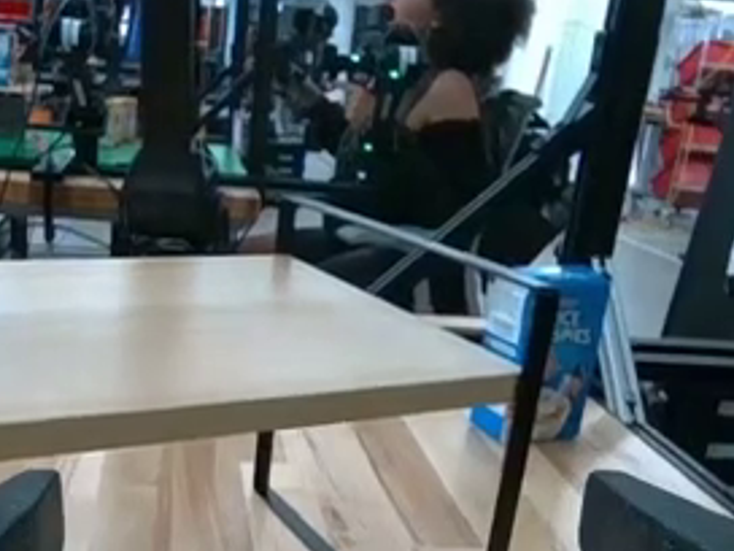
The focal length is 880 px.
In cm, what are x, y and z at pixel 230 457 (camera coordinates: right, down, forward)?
(-9.2, 12.2, 57.1)

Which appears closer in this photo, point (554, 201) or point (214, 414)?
point (214, 414)

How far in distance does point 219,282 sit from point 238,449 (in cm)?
20.0

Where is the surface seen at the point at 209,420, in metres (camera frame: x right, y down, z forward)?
(-0.049, 0.045, 0.264)

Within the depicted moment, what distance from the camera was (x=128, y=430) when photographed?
25.0 centimetres

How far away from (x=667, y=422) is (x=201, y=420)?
0.65 meters

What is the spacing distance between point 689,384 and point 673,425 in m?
0.04

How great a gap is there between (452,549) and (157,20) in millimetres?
433

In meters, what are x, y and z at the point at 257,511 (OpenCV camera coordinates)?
(-0.065, 0.139, 0.502)

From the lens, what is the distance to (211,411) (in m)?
0.27

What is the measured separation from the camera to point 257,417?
274mm

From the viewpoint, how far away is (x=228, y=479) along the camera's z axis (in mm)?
540

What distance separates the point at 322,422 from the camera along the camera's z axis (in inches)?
11.29

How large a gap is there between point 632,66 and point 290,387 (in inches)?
21.78

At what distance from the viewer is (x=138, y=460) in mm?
548

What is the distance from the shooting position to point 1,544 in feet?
0.26

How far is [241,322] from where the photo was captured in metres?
0.35

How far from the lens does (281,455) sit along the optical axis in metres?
0.58

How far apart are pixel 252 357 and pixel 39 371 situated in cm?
7.7
